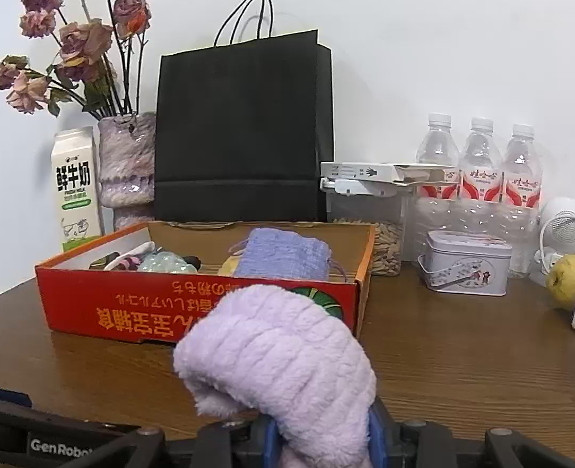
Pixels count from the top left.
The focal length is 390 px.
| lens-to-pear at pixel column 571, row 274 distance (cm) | 36 |
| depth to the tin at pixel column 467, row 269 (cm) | 43 |
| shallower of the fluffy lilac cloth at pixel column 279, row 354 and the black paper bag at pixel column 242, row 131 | fluffy lilac cloth |
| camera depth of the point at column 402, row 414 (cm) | 23 |
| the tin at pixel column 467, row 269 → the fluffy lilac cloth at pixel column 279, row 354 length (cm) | 38 |
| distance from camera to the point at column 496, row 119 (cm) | 51 |
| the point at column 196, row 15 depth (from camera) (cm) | 62 |
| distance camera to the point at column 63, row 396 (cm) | 25 |
